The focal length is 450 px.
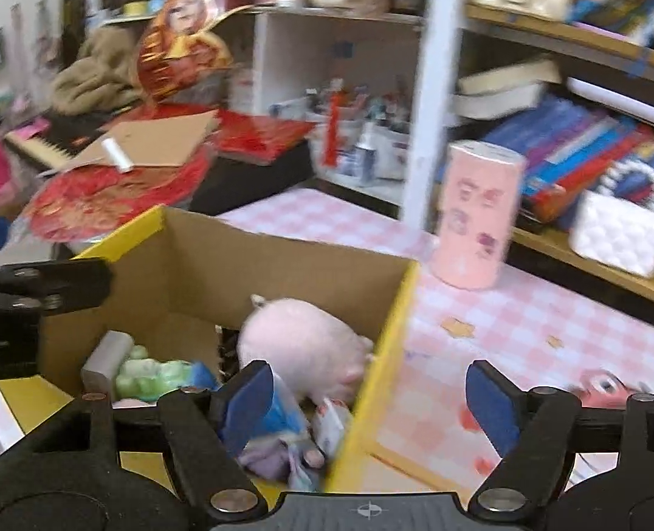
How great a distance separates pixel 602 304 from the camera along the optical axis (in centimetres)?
54.1

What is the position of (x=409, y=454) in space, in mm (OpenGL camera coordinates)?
(60, -143, -318)

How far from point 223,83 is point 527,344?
93.5 cm

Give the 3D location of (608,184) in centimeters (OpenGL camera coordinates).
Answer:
(36.1, 10.5, -49.9)

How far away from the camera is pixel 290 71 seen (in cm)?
90.2

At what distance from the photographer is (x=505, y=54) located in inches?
23.25

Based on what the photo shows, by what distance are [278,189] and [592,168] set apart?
0.494 meters

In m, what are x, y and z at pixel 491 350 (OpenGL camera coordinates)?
(0.164, -0.086, -0.429)

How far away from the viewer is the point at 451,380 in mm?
391

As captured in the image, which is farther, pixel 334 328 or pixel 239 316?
pixel 239 316

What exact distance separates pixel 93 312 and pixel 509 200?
0.427 meters

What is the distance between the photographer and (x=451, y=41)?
0.531 meters

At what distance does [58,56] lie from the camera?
200.0 cm

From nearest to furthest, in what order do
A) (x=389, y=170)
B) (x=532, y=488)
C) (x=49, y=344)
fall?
(x=532, y=488) < (x=49, y=344) < (x=389, y=170)

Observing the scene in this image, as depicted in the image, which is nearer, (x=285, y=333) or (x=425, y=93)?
(x=285, y=333)

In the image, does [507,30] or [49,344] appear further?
[507,30]

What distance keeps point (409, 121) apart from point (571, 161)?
0.339 m

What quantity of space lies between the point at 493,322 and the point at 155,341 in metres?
0.351

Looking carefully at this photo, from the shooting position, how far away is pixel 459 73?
1.916 ft

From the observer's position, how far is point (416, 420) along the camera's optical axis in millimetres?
349

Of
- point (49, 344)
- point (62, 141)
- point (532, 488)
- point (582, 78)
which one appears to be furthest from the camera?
point (62, 141)

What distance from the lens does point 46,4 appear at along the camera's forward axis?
182.8cm

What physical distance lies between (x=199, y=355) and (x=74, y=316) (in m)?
0.126
